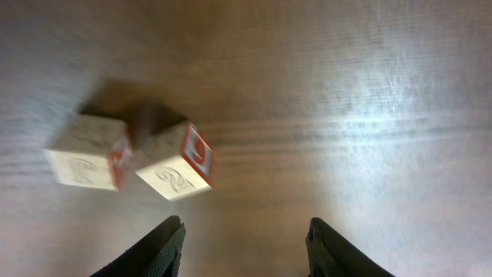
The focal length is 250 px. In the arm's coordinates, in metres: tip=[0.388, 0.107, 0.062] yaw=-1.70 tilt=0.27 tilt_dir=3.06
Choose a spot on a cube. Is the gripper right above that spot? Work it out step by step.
Cube: pixel (89, 152)
Going straight down, the gripper lands at: (243, 120)
Gap right in the image ≈ -0.084 m
Gap up in the image ≈ -0.006 m
Image right, in the arm's axes = (cos(yaw), sin(yaw)) = (cos(-1.70), sin(-1.70)) = (-0.129, -0.992)
Image up, in the arm's axes = (-sin(yaw), cos(yaw)) = (0.992, -0.129)
Move = gap right · image right + gap up · image up = -0.084 · (-0.129, -0.992) + (-0.006) · (0.992, -0.129) = (0.005, 0.084) m
Target = tip + move = (0.388, 0.107) + (0.005, 0.084) = (0.393, 0.191) m
Distance to move = √(0.005² + 0.084²) = 0.084 m
Lined up (within 0.02 m)? 0.084 ≥ 0.02, so no
